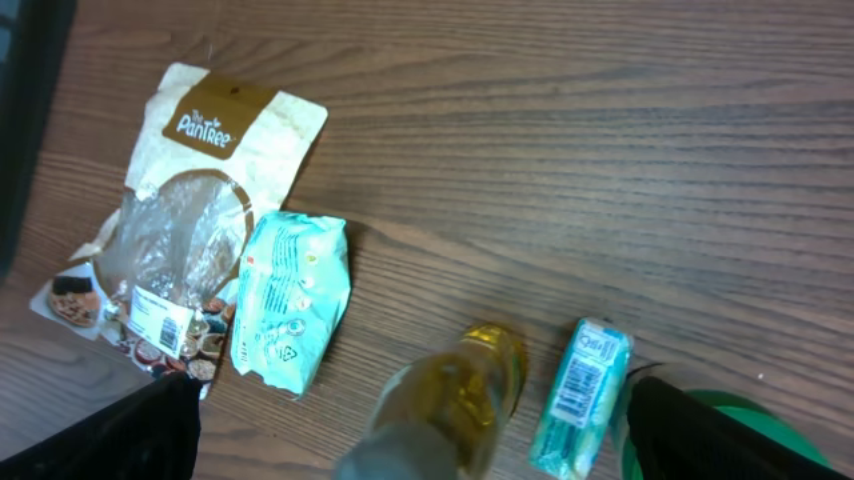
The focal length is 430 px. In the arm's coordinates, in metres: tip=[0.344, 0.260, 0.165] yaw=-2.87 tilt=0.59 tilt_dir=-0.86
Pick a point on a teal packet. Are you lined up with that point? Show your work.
Teal packet: at (594, 364)
Where the gripper would land: (502, 324)
Gap right in the image ≈ 0.047 m
Gap up in the image ≈ -0.012 m
Image right, in the arm's axes = (cos(yaw), sin(yaw)) = (cos(-2.87), sin(-2.87)) = (-0.963, -0.268)
Image up, in the arm's axes = (-sin(yaw), cos(yaw)) = (0.268, -0.963)
Move = gap right × image right + gap up × image up = 0.047 × (-0.963, -0.268) + (-0.012) × (0.268, -0.963) = (-0.048, -0.001) m
Target = tip + move = (0.344, 0.260) + (-0.048, -0.001) = (0.296, 0.259) m
Distance to move = √((-0.048)² + (-0.001)²) = 0.048 m
Lined up (within 0.02 m)? 0.048 ≥ 0.02, so no
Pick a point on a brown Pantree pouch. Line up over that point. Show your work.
Brown Pantree pouch: at (230, 132)
Where the gripper would land: (502, 324)
Gap right in the image ≈ -0.185 m
Gap up in the image ≈ 0.128 m
Image right, in the arm's axes = (cos(yaw), sin(yaw)) = (cos(-2.87), sin(-2.87)) = (-0.963, -0.268)
Image up, in the arm's axes = (-sin(yaw), cos(yaw)) = (0.268, -0.963)
Move = gap right × image right + gap up × image up = -0.185 × (-0.963, -0.268) + 0.128 × (0.268, -0.963) = (0.212, -0.074) m
Target = tip + move = (0.344, 0.260) + (0.212, -0.074) = (0.556, 0.186) m
Distance to move = √(0.212² + (-0.074)²) = 0.225 m
Lined up to begin with (within 0.02 m)? 0.225 ≥ 0.02, so no
